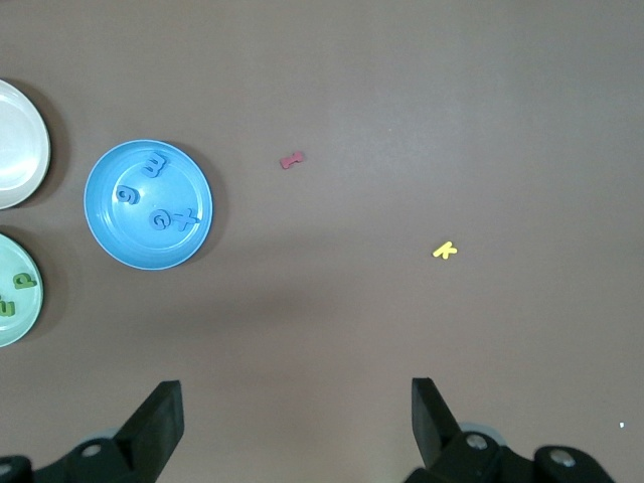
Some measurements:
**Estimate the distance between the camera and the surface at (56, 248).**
25 in.

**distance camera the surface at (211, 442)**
26 in.

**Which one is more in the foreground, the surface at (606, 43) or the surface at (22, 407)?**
The surface at (606, 43).

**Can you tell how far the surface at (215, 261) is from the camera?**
24 in.

